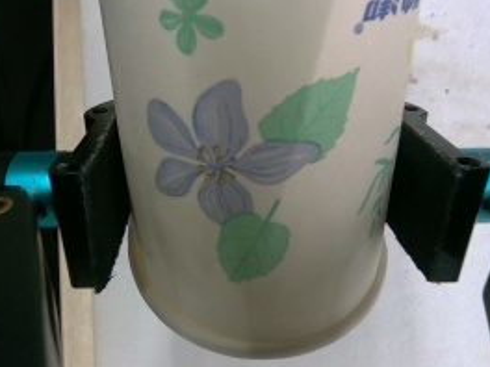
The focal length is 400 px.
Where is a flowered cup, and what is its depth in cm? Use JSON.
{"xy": [253, 112], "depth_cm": 6.8}
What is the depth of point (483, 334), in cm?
17.6
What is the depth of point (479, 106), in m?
0.204
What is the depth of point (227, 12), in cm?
6.1
